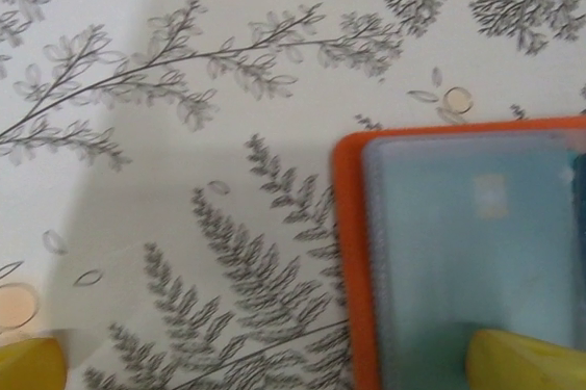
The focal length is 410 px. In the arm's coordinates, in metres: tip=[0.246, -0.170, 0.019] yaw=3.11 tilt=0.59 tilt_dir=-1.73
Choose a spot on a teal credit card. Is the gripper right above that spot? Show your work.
Teal credit card: at (474, 232)
Spot straight below the gripper: (262, 349)
Offset right in the image ≈ 0.052 m
Offset up in the image ≈ 0.028 m
Image right, in the arm's axes = (cos(yaw), sin(yaw)) = (cos(3.11), sin(3.11)) = (-1.000, 0.032)
Image up, in the arm's axes = (-sin(yaw), cos(yaw)) = (-0.032, -1.000)
Move = offset right × image right + offset up × image up = 0.052 × (-1.000, 0.032) + 0.028 × (-0.032, -1.000) = (-0.053, -0.026) m
New position = tip + move = (0.246, -0.170) + (-0.053, -0.026) = (0.193, -0.196) m
Length of the move = √((-0.053)² + (-0.026)²) = 0.059 m
Lined up (within 0.02 m)? 0.059 ≥ 0.02, so no
